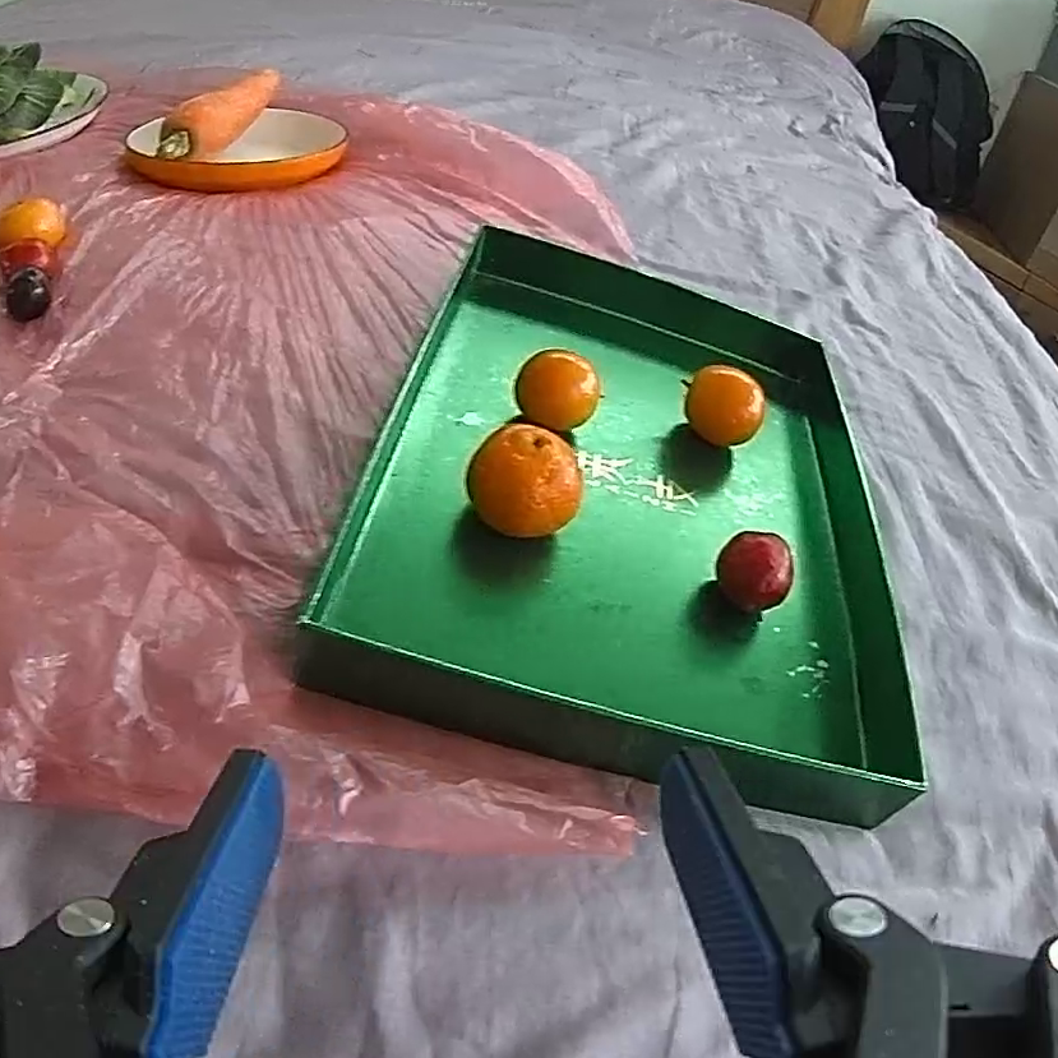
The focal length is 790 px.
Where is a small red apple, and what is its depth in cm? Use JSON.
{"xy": [752, 569], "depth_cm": 29.6}
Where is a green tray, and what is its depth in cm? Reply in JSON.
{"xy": [590, 645], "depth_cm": 28.5}
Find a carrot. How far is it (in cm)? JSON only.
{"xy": [213, 120], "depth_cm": 48.4}
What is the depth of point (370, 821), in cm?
20.1
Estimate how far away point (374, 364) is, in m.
0.36
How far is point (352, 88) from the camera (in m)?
0.66
